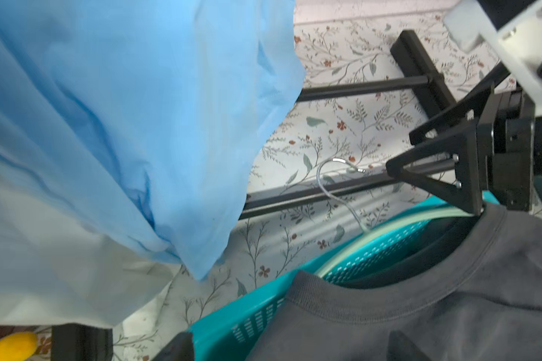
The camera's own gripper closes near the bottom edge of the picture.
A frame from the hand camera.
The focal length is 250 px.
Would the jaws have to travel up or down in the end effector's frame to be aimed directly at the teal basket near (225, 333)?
down
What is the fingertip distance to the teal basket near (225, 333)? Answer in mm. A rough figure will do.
111 millimetres
